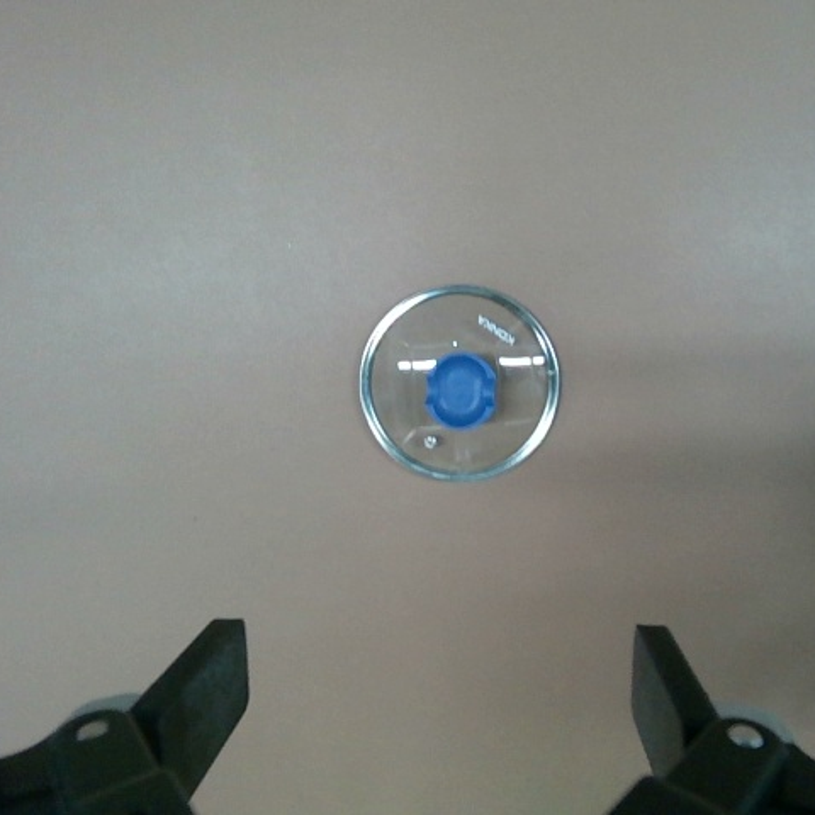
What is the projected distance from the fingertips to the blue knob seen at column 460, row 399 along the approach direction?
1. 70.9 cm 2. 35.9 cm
2
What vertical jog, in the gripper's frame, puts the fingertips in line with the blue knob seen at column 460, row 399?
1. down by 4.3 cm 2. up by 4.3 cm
2
